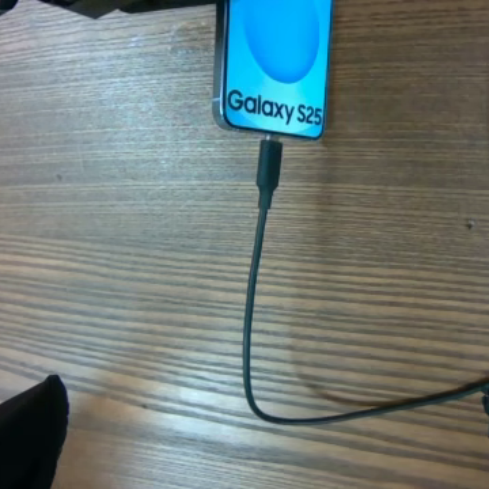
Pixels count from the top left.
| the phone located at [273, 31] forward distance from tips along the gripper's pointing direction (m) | 0.159 |
